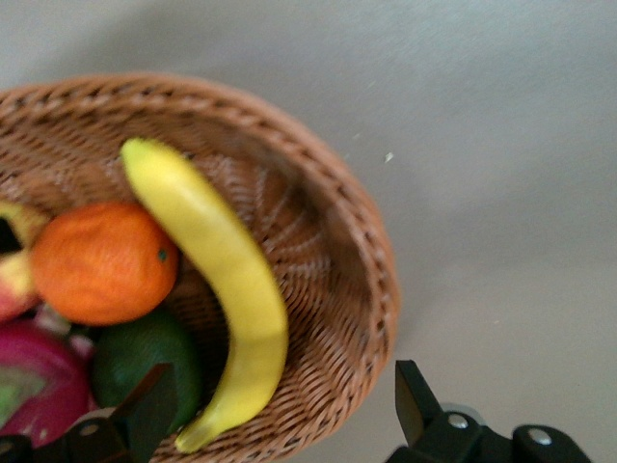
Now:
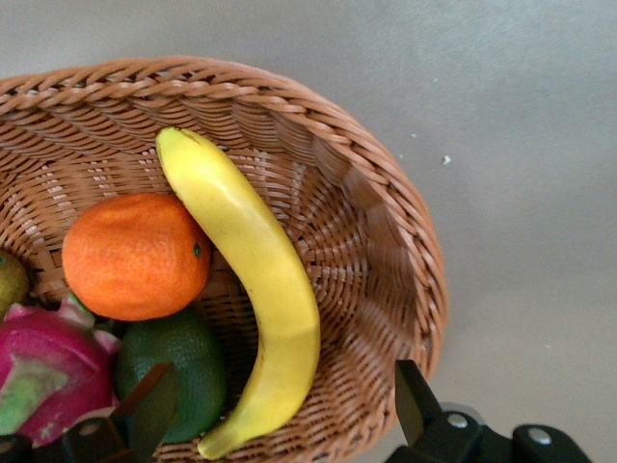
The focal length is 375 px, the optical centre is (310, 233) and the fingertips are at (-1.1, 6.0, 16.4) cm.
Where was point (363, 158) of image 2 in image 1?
[315, 164]
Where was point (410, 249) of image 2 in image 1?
[362, 247]
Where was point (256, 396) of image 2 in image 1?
[230, 392]
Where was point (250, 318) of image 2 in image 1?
[221, 317]
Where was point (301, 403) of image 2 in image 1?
[271, 395]
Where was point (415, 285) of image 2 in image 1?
[368, 281]
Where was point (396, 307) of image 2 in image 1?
[355, 300]
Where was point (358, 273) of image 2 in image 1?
[321, 269]
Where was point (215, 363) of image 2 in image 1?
[190, 360]
